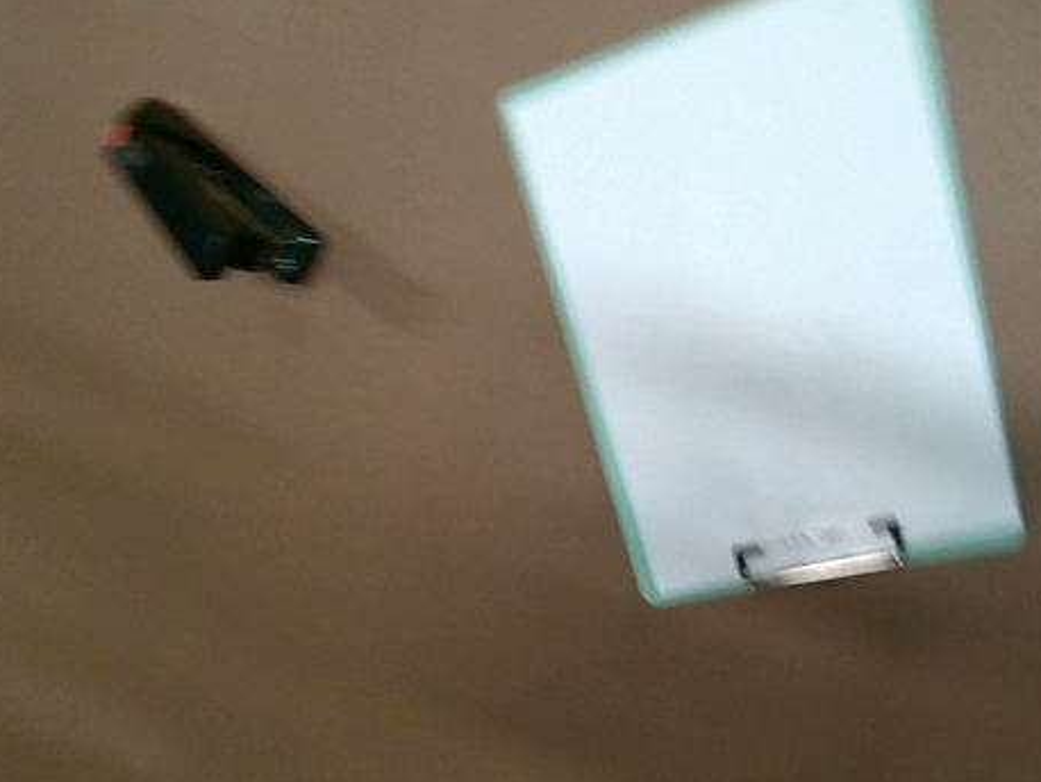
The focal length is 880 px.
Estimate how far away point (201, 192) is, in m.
0.493
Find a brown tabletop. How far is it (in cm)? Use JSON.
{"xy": [444, 637], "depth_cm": 60.5}
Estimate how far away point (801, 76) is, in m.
0.449
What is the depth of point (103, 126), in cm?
56.7
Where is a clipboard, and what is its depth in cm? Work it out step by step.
Location: (764, 269)
Opposite edges: (706, 13), (810, 583)
Apparent span = sqrt((810 - 706)^2 + (583 - 13)^2) = 579 px
Actual span: about 31.6 cm
Distance from the camera = focal length * actual span / apparent span = 880 * 31.6 / 579 = 48.0 cm
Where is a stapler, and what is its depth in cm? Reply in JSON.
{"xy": [212, 192], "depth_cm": 51.3}
